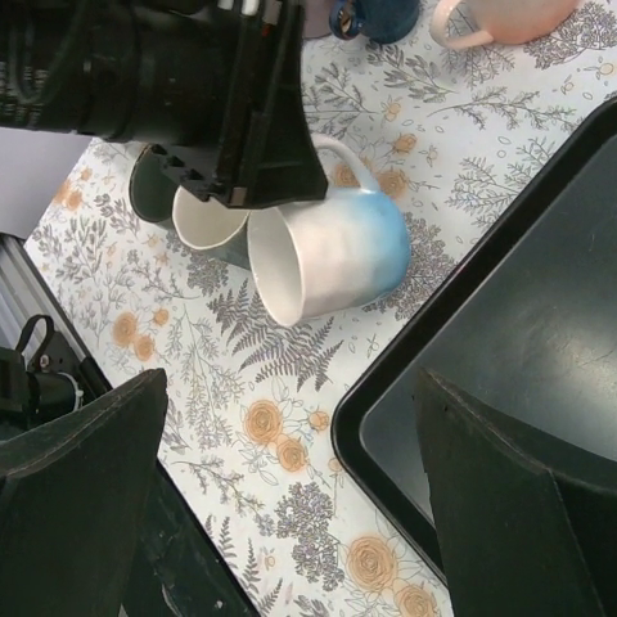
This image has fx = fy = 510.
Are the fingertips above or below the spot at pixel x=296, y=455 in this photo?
Above

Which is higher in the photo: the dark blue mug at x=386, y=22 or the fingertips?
The dark blue mug at x=386, y=22

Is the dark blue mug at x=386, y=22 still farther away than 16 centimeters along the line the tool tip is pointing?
Yep

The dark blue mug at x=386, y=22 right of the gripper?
Yep

